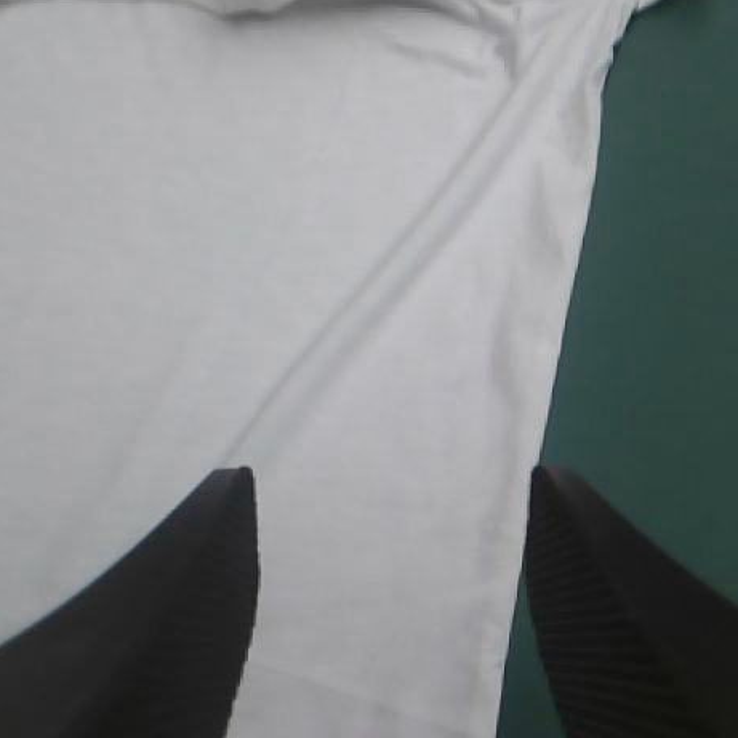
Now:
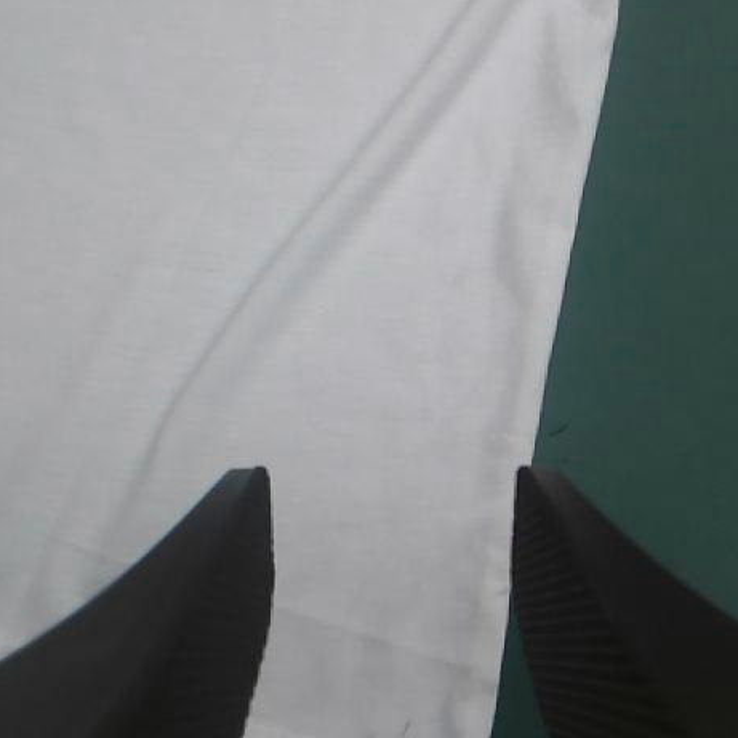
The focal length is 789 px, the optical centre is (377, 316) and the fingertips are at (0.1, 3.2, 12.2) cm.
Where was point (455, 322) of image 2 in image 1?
[456, 421]
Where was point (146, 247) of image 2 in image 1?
[185, 349]
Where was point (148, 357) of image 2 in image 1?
[183, 447]
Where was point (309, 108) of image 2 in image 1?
[332, 235]
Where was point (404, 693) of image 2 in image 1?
out of view
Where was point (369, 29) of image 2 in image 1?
[384, 170]
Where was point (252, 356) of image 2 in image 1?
[276, 447]
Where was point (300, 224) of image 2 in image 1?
[321, 333]
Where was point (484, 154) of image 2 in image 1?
[482, 278]
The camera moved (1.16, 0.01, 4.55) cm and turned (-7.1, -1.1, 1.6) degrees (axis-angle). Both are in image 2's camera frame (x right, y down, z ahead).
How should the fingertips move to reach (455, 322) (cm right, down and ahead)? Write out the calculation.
Match in image 1: (456, 421)
Lens distortion: small
Corrected for the turn = (456, 421) rotated by (7.1, 1.1, -1.6) degrees = (472, 320)
Parallax in x = 472 − 455 = 17 px
Pixels from centre = 472 − 377 = 95 px
Depth = (focal length × move right − pixels from centre × move ahead) ÷ parallax = (789 × 1.16 − 95 × 4.55) ÷ 17 = (915.24 − 432.25) ÷ 17 = 482.99 ÷ 17 = 28.4 cm
Right of the camera = (x − centre x) × depth ÷ focal length = (455 − 377) × 28.4 ÷ 789 = 2.8 cm
Down from the camera = (y − centre y) × depth ÷ focal length = (322 − 316) × 28.4 ÷ 789 = 0.2 cm
Offset = (right, down, depth) − fingertips = (2.8, 0.2, 28.4) − (0.1, 3.2, 12.2) = (2.7, -3.0, 16.2) cm
Between the fingers? no
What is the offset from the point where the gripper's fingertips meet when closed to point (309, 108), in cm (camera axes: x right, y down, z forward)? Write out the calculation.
Match in image 1: (332, 235)
Lens distortion: small
Corrected for the turn = (332, 235) rotated by (7.1, 1.1, -1.6) degrees = (343, 136)
Parallax in x = 343 − 309 = 34 px
Pixels from centre = 343 − 377 = -34 px
Depth = (focal length × move right − pixels from centre × move ahead) ÷ parallax = (789 × 1.16 − (-34) × 4.55) ÷ 34 = (915.24 − (-154.7)) ÷ 34 = 1069.94 ÷ 34 = 31.5 cm
Right of the camera = (x − centre x) × depth ÷ focal length = (309 − 377) × 31.5 ÷ 789 = -2.7 cm
Down from the camera = (y − centre y) × depth ÷ focal length = (108 − 316) × 31.5 ÷ 789 = -8.3 cm
Offset = (right, down, depth) − fingertips = (-2.7, -8.3, 31.5) − (0.1, 3.2, 12.2) = (-2.8, -11.5, 19.3) cm
Between the fingers? no
